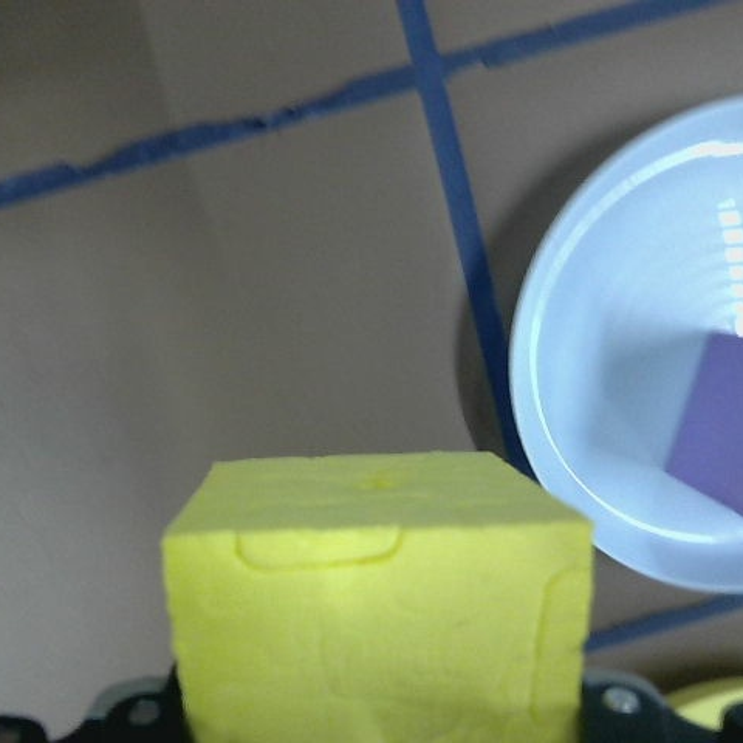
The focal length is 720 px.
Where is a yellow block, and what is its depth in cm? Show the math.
Location: (378, 598)
Edge pixels: (166, 597), (592, 597)
Size in the image = 592 - 166 = 426 px
Real size ≈ 6.1 cm
Depth = focal length × real size / size in the image = 720 × 6.1 / 426 = 10.3 cm
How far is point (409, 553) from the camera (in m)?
0.10
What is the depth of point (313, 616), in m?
0.10
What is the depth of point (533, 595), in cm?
10.2
